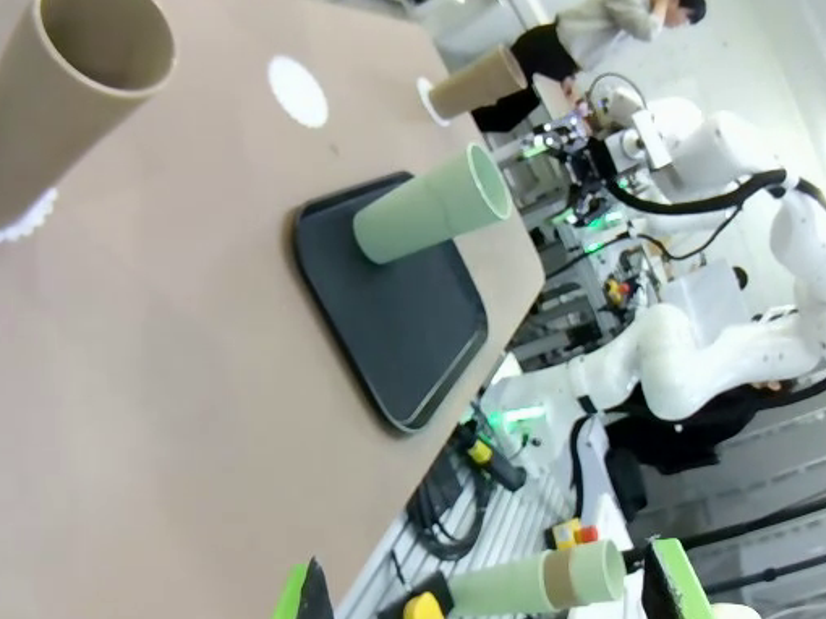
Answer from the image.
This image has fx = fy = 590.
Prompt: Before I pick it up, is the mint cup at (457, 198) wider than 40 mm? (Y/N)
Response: Y

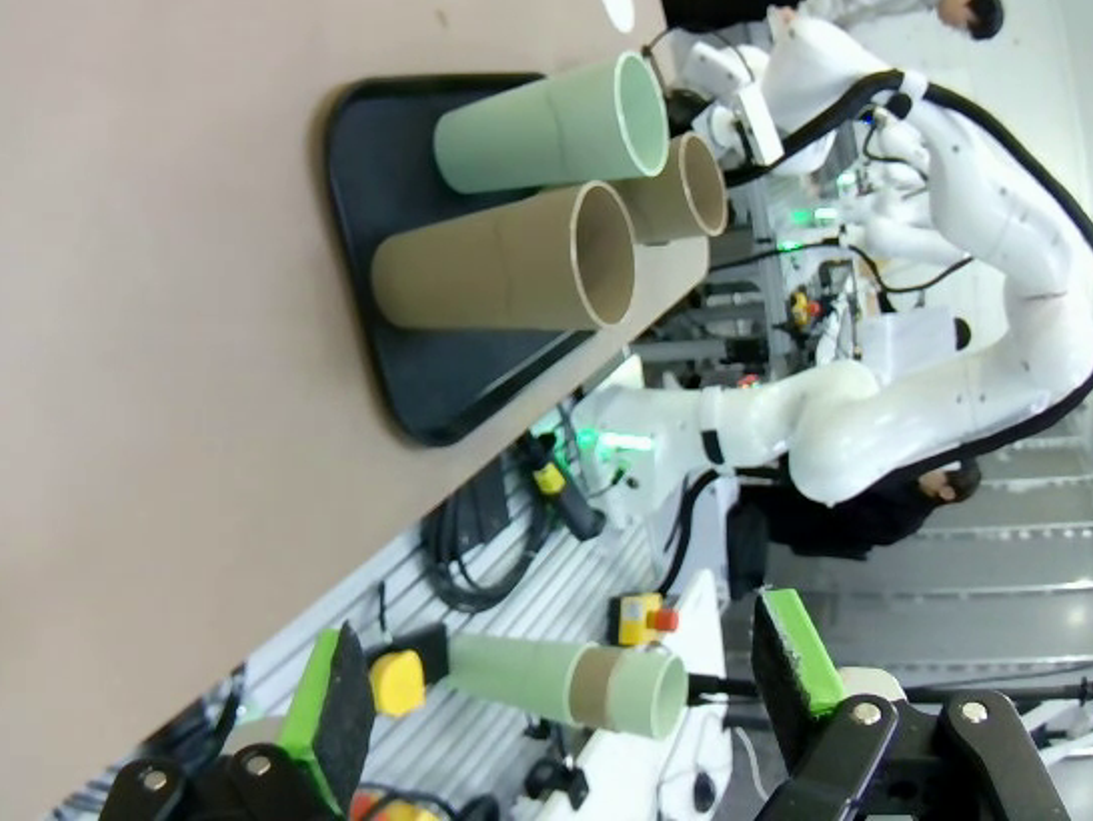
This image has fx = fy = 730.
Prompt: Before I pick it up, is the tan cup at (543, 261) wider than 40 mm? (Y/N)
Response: Y

